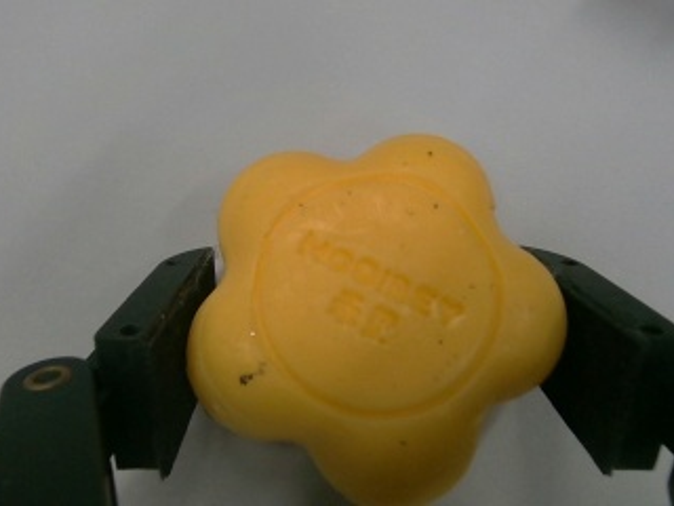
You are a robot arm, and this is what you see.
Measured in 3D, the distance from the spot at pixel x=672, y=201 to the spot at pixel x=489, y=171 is 4.6 cm.
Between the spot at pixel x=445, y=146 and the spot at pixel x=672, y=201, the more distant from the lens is the spot at pixel x=672, y=201.
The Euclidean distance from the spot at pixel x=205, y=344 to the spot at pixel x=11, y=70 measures 11.1 cm.
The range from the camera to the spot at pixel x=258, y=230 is 7.3 cm.
